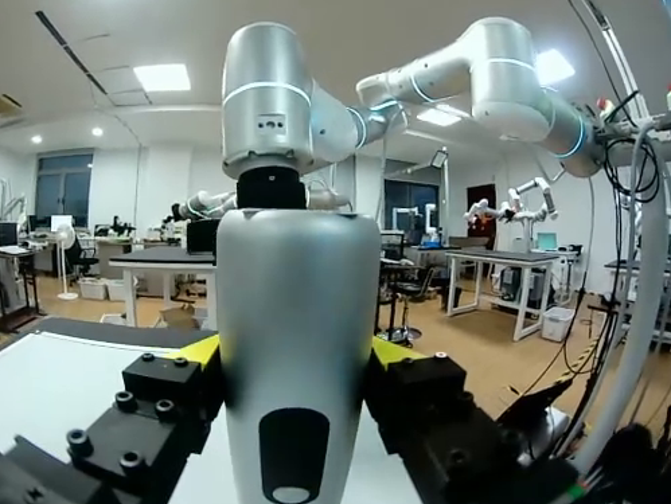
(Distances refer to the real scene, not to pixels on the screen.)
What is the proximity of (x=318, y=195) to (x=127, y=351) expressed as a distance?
1691 millimetres

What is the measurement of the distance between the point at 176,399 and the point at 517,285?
3855mm

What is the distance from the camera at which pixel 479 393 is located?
149.4 centimetres

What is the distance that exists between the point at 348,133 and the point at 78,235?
5604 mm

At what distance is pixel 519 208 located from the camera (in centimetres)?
270.6

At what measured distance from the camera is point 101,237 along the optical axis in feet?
10.095

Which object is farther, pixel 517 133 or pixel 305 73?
pixel 517 133

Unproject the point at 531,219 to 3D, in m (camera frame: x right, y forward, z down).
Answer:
(2.498, 2.948, -0.354)

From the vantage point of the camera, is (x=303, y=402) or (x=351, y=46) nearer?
(x=303, y=402)

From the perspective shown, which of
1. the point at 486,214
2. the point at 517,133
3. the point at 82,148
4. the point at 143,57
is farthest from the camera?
the point at 82,148

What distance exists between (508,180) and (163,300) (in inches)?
254.67

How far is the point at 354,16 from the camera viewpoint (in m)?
1.652

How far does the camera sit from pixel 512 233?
199.31 inches

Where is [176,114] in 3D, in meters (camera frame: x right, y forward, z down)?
(-2.108, 3.088, -1.863)

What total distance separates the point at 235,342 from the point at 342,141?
0.341 metres

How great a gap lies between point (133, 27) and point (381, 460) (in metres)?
2.781

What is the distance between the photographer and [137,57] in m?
1.719

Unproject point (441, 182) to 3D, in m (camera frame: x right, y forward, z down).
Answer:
(2.283, 5.620, -1.437)

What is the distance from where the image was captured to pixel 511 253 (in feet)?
9.003

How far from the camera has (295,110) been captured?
0.831ft

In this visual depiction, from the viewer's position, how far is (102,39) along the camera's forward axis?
49.61 inches

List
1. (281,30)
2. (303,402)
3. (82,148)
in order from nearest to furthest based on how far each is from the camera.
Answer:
(303,402)
(281,30)
(82,148)
